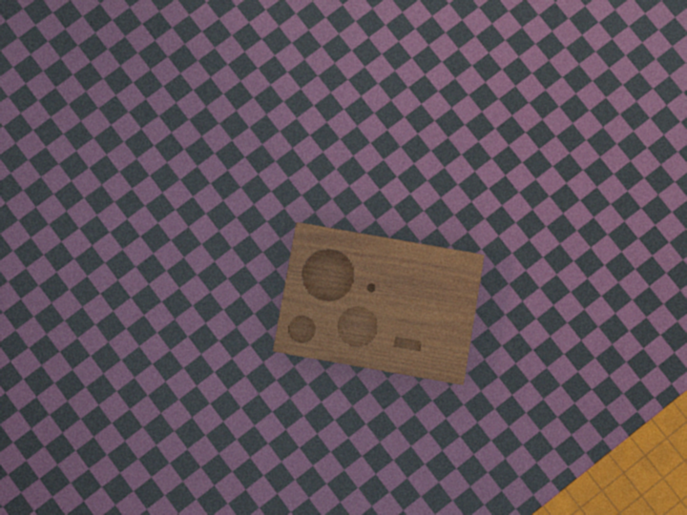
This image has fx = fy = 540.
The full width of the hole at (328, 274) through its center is 0.037 meters.
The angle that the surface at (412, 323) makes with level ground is 0 degrees.
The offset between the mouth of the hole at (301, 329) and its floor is 0.005 meters.
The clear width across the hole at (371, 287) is 0.006 meters.
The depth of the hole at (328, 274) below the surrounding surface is 0.010 meters.
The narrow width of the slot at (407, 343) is 0.007 meters.
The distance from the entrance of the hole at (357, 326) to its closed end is 0.004 meters.
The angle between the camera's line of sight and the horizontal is 87 degrees.
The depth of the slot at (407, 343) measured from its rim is 0.003 meters.
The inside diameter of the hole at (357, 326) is 0.028 meters.
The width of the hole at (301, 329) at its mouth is 0.019 meters.
